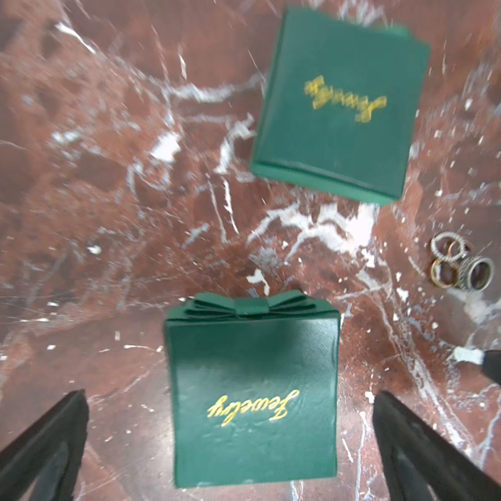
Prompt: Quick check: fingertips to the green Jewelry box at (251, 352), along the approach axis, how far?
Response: About 3.6cm.

